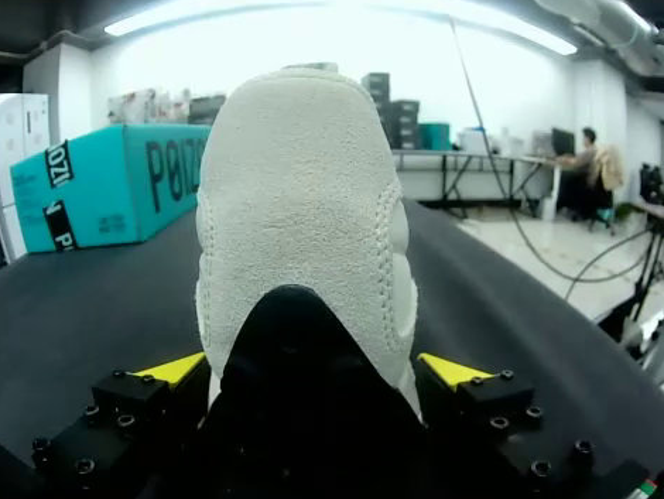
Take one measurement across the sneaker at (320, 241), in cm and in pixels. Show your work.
Real size: about 5.8 cm
Edge pixels: (199, 246), (408, 239)
Size in pixels = sqrt((408 - 199)^2 + (246 - 239)^2) = 209 px
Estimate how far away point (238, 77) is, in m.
2.718
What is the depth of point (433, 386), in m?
0.081
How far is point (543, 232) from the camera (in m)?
2.468
